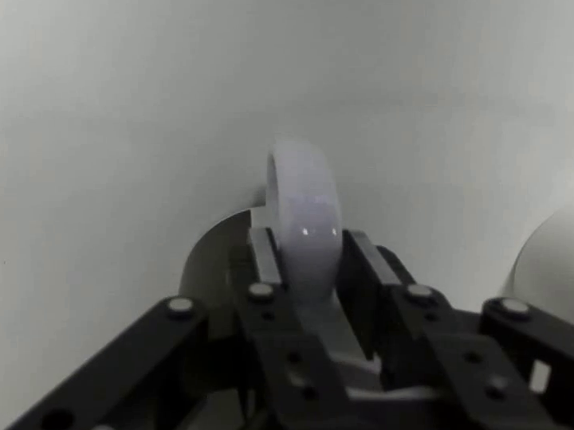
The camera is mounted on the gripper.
(1) Can you tell how far the spot at 262,55 is from the camera in metres?
Solution: around 0.213 meters
(2) Looking at this photo, what's the depth of the spot at 118,154 in metres?
Solution: around 0.222 meters
(3) Check whether the distance from the camera to the spot at 454,23 exceeds 0.15 meters. True or false?
Solution: true
